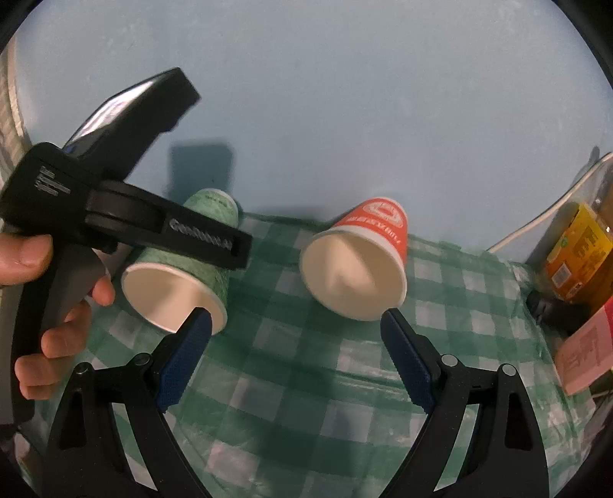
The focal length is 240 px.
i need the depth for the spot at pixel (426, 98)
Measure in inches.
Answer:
From the viewpoint of this photo, the spot at pixel (426, 98) is 6.1 inches away.
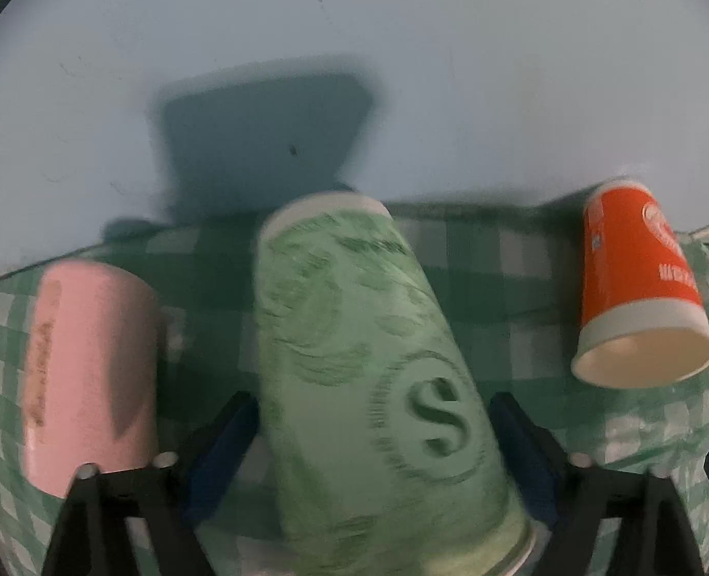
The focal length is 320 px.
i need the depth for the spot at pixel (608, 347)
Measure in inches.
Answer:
From the viewpoint of this photo, the spot at pixel (608, 347) is 5.5 inches away.
